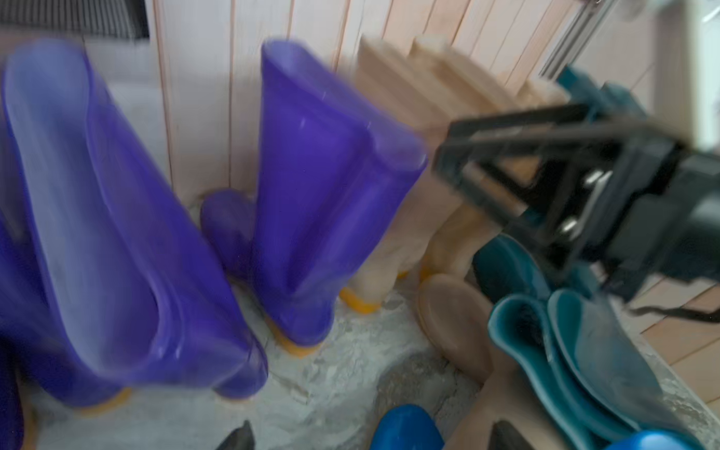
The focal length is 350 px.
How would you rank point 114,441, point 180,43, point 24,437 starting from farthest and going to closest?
point 180,43 > point 114,441 > point 24,437

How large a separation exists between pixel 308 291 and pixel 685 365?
725 mm

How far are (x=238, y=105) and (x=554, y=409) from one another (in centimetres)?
46.0

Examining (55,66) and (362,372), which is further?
(362,372)

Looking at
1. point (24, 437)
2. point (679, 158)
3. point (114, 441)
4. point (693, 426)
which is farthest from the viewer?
point (693, 426)

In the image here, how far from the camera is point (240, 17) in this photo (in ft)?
1.324

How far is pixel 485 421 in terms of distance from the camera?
0.273m

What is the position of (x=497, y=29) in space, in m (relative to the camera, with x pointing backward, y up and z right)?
(-0.581, 0.301, 0.227)

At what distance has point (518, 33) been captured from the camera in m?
0.608

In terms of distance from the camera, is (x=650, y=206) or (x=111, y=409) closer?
(x=650, y=206)

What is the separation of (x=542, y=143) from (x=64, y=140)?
0.692 feet

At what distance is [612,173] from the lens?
0.420 feet

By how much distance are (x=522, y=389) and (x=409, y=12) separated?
461 mm

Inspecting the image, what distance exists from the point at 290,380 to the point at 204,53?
354 mm

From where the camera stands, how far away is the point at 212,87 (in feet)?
1.427

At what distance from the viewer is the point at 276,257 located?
0.968 feet

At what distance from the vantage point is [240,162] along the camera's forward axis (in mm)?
517

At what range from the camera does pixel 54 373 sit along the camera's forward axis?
0.251 meters

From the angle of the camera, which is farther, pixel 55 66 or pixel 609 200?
pixel 55 66

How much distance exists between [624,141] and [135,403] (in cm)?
40.4

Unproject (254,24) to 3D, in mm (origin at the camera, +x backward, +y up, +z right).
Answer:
(-414, 214, -120)

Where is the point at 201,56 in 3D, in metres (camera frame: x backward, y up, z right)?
(-0.409, 0.177, -0.179)

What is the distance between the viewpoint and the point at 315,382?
0.376 meters
